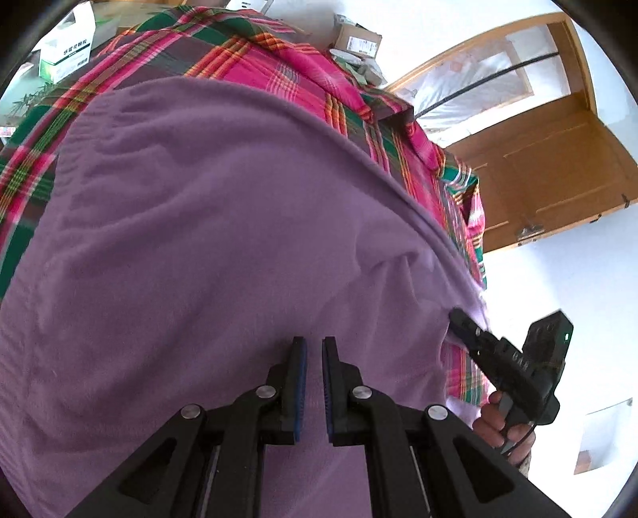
> What's the depth of the purple garment seen at column 223, row 247 in this frame in cm?
10.9
> I'd like to know how much farther point column 494, row 150 is than point column 424, row 266 from where the camera is. [cm]
95.7
> What's the straight distance from the purple garment seen at column 223, row 247 over to point column 262, row 354 in cm?
5.3
